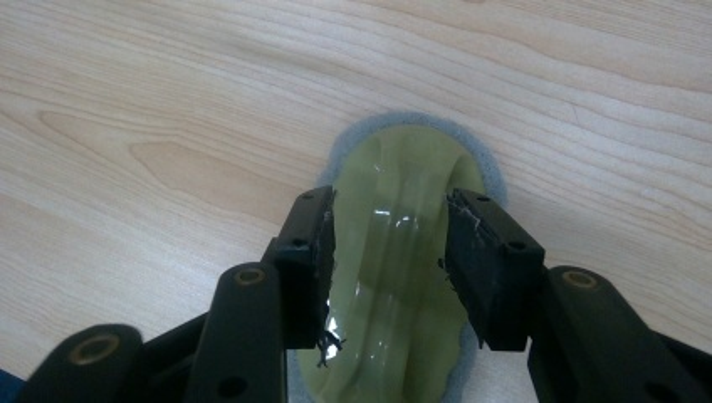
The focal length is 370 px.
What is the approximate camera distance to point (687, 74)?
16.6 centimetres

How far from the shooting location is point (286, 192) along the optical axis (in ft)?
0.582

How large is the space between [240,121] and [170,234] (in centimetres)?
6.6

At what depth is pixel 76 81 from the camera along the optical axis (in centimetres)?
19.8

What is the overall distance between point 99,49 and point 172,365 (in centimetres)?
20.7

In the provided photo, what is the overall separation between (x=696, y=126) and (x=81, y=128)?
301 mm

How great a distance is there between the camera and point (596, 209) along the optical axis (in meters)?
0.163

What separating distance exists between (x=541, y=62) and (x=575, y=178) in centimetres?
5.8

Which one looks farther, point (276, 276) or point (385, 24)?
point (385, 24)

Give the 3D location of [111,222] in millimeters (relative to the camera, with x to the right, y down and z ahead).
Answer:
(-124, 11, 185)

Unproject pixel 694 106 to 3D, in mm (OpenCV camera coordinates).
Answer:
(154, -43, 164)

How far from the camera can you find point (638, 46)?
6.70 inches

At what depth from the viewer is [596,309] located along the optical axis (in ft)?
0.202

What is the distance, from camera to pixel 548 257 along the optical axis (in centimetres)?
16.2

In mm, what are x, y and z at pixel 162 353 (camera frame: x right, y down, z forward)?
(-33, 26, 62)

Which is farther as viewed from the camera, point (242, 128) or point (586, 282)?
point (242, 128)

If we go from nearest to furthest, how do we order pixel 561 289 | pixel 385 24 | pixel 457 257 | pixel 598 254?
pixel 561 289, pixel 457 257, pixel 598 254, pixel 385 24

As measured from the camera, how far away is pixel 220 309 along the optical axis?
2.44 inches

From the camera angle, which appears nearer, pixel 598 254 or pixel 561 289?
pixel 561 289

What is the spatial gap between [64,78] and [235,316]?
0.215 meters

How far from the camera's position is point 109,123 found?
192 millimetres

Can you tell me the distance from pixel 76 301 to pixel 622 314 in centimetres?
22.3

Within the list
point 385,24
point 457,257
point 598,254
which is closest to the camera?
point 457,257
